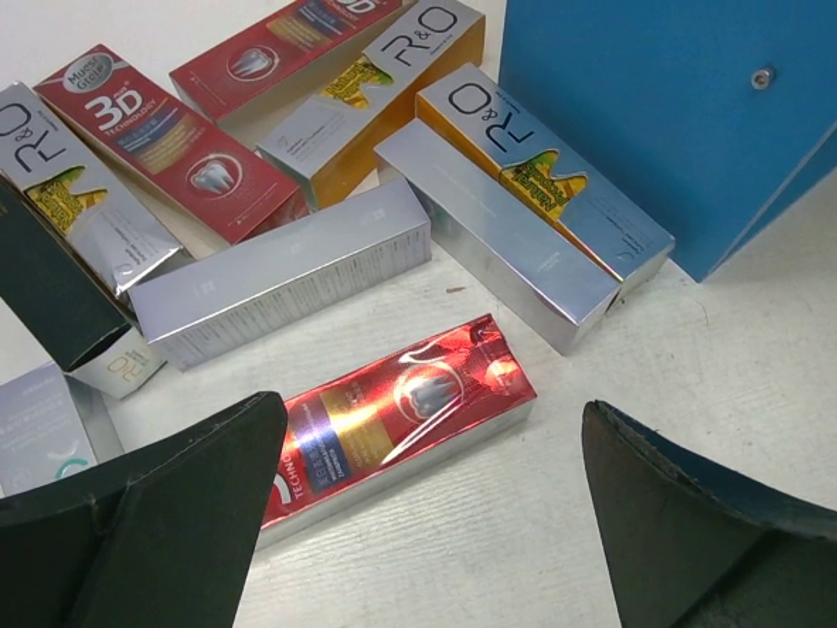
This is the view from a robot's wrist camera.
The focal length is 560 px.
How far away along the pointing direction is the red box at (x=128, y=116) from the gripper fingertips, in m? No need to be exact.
Around 0.26 metres
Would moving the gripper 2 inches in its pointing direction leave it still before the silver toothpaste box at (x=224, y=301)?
Yep
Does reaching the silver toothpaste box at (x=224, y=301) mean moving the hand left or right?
Left
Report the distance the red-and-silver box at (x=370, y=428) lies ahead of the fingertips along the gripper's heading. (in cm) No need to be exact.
Around 6 centimetres
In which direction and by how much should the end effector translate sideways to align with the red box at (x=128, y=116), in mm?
208 millimetres left
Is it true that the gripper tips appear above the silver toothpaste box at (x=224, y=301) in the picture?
Nope
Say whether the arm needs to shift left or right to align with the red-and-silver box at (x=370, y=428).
Left
